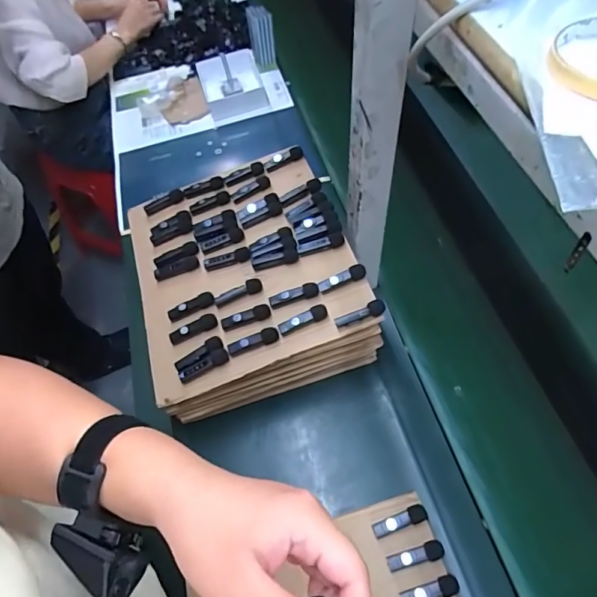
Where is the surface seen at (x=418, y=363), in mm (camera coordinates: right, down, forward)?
(178, 97, 681)

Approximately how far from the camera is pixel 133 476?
0.877ft

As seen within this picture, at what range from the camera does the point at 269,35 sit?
1019 millimetres

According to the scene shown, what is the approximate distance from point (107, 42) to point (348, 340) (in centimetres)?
97.4

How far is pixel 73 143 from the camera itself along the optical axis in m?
1.247

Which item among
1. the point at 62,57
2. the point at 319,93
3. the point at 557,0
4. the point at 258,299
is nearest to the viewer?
the point at 557,0

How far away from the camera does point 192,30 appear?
1.100 meters

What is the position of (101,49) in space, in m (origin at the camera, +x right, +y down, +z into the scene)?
(-0.470, -0.594, 1.094)

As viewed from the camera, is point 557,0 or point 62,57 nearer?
point 557,0

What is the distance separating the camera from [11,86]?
109.1cm

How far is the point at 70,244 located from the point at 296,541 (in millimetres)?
1652

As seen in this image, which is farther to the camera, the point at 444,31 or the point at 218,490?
the point at 444,31

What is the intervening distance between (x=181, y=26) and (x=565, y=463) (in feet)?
4.042

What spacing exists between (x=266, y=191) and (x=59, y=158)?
35.09 inches

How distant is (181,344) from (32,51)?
2.695 ft

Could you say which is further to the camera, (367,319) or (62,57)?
(62,57)

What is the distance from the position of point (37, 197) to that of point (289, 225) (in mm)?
1634

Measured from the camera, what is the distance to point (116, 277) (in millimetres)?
1632

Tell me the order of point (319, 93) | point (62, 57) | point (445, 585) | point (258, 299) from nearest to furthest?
point (445, 585), point (258, 299), point (62, 57), point (319, 93)

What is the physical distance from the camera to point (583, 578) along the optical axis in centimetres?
62.7

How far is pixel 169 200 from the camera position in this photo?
724 millimetres

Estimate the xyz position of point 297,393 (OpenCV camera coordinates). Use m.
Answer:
(-0.001, 0.141, 0.678)

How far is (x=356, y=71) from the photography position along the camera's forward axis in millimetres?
437
